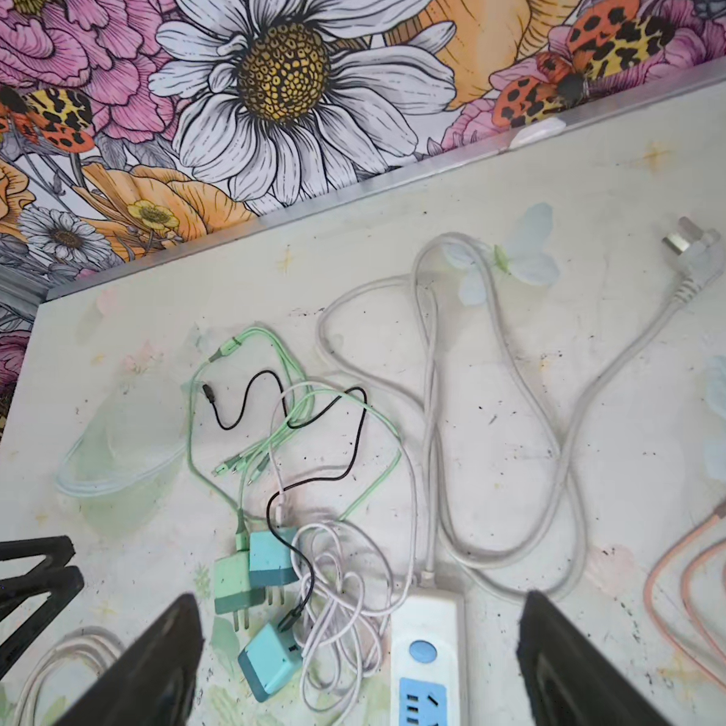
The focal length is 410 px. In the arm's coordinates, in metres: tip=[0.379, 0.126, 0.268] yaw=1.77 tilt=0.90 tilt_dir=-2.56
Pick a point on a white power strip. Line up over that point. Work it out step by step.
White power strip: pixel (429, 668)
Spot straight below the gripper: (495, 561)
Error right in the image ≈ -0.050 m
Error up in the image ≈ -0.064 m
Image right, in the arm's axes = (cos(yaw), sin(yaw)) = (cos(1.77), sin(1.77)) = (-0.198, 0.980)
Image up, in the arm's axes = (-sin(yaw), cos(yaw)) = (-0.980, -0.198)
Move = error right · image right + error up · image up = -0.050 · (-0.198, 0.980) + (-0.064) · (-0.980, -0.198) = (0.073, -0.036) m
New position = tip + move = (0.379, 0.126) + (0.073, -0.036) = (0.452, 0.090) m
Distance to move = √(0.073² + (-0.036)²) = 0.081 m
Already lined up (within 0.02 m)? 0.081 ≥ 0.02, so no
